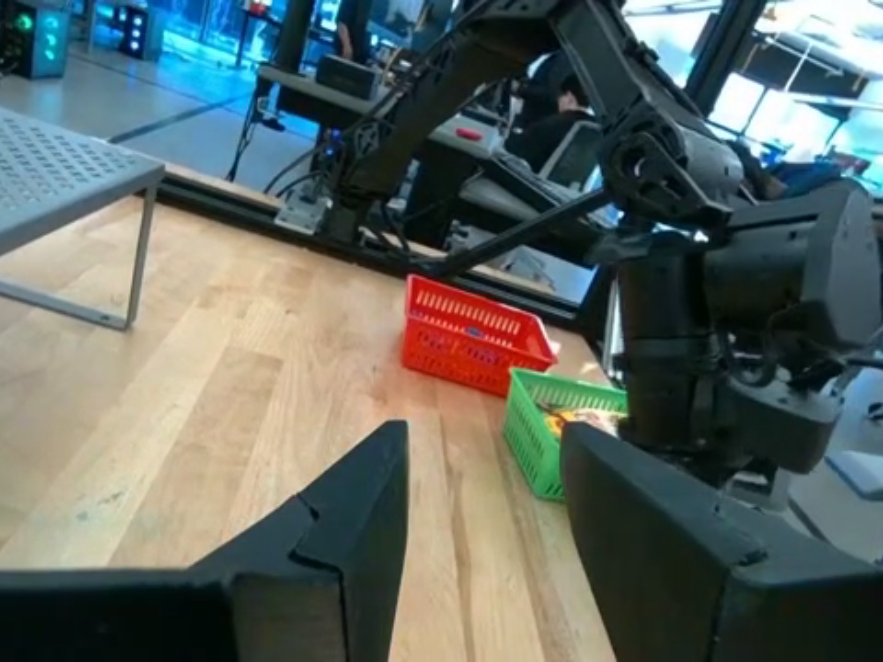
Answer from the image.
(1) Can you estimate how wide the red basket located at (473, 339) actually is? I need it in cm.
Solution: 14.0 cm
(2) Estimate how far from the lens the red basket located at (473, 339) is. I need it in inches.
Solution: 21.8 in
